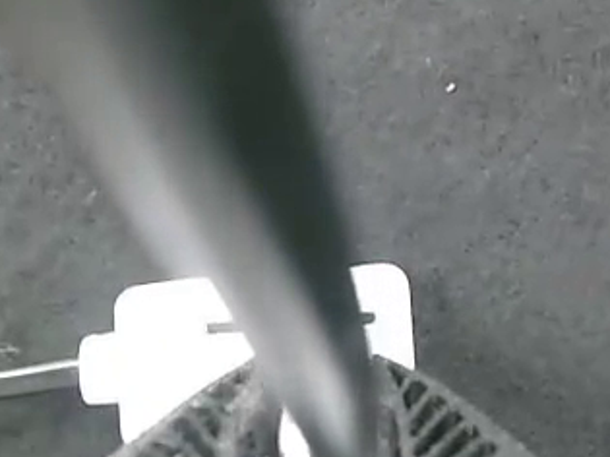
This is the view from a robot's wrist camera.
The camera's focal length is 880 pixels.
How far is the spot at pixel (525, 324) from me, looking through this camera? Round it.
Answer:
16 cm
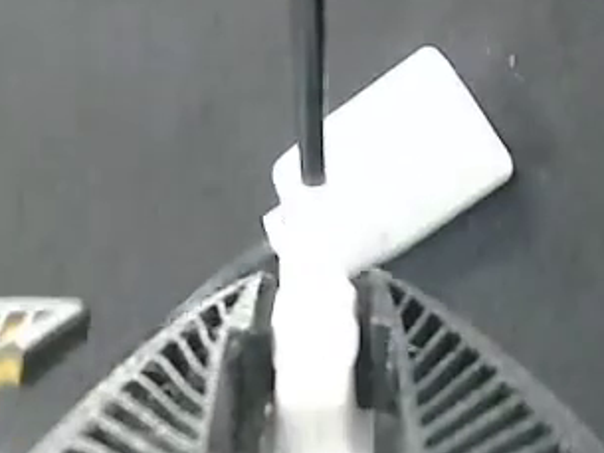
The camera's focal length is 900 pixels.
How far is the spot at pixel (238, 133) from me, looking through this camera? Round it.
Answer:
25 cm
